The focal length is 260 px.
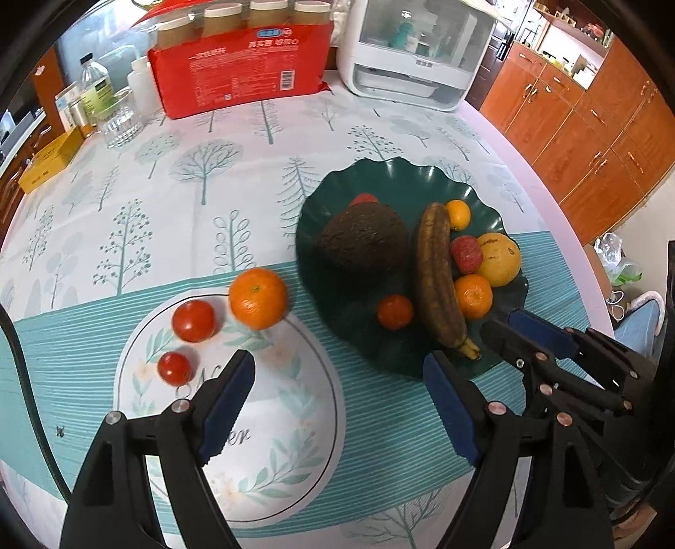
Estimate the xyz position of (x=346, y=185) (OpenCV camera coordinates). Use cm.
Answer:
(1.1, -10.1, 24.8)

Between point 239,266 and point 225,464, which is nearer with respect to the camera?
point 225,464

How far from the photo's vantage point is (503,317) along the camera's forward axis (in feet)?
0.688

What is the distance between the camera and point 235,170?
26.6cm

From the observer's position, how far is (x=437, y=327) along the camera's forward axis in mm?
184

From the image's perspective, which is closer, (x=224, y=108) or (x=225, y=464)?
(x=225, y=464)

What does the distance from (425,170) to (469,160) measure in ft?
0.489

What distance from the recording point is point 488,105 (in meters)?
1.431

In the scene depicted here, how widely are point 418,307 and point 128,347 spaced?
253 millimetres

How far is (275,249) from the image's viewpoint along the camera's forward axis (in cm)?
22.9

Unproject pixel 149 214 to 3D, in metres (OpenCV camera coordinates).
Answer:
(-0.208, -0.079, 0.228)

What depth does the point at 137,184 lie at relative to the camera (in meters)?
0.244

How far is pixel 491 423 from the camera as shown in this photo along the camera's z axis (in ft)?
0.208

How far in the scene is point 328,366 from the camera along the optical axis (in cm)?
19.3

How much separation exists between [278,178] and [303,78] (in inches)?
9.25

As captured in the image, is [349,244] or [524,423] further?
[349,244]

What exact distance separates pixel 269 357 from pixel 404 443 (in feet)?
0.417
